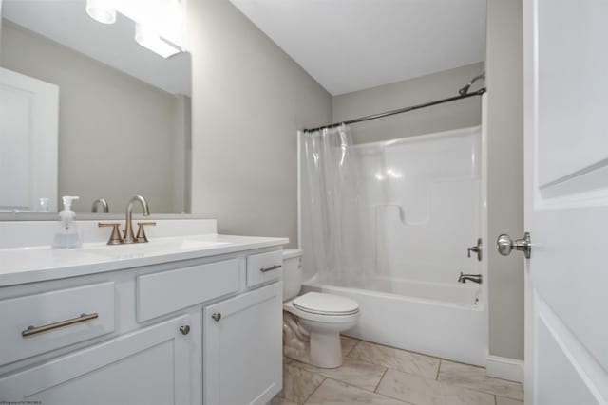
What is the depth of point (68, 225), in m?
0.992
